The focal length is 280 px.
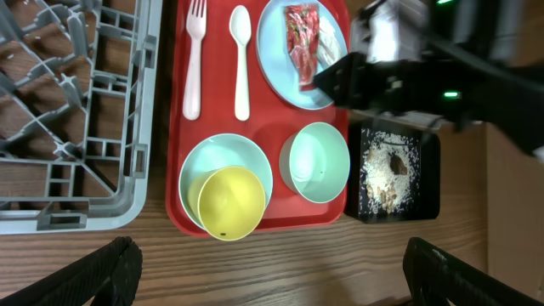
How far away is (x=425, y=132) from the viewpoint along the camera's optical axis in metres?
0.604

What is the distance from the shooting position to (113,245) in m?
0.083

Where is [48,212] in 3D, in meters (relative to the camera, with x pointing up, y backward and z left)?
(-0.045, -0.205, 0.169)

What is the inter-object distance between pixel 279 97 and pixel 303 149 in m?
0.090

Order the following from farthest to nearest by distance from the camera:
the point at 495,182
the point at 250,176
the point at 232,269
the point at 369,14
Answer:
the point at 495,182 → the point at 232,269 → the point at 369,14 → the point at 250,176

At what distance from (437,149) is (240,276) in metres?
0.503

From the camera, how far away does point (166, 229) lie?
331mm

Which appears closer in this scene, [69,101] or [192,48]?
[69,101]

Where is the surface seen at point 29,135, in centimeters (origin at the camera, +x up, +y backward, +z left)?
(1.8, -26.5, 23.6)

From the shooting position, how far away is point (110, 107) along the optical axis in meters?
0.303

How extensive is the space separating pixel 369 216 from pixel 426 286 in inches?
18.65

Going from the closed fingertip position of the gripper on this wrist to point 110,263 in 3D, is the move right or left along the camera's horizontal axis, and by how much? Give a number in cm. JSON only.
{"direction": "left", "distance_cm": 4.6}

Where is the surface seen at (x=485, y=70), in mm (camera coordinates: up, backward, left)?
(69, -227, -177)

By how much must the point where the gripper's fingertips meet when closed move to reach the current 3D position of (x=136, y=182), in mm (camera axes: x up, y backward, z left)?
(10, -131, 111)

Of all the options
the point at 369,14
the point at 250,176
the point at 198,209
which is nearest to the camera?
the point at 198,209

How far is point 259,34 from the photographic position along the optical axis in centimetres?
40.3

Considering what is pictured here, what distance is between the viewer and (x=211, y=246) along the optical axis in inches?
14.21

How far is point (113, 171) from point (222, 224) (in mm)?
134

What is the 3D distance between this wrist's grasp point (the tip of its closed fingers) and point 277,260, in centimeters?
34.4

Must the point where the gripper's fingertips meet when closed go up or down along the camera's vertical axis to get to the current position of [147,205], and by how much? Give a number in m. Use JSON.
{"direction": "down", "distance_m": 0.026}

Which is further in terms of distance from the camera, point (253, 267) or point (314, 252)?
point (314, 252)

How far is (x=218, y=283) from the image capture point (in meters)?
0.365

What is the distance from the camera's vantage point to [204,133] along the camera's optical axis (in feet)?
1.176

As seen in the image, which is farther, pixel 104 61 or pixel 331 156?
pixel 331 156

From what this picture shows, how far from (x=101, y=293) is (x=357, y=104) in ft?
1.010

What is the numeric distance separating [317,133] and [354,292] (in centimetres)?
30.5

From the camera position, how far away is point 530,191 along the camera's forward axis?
2.371 ft
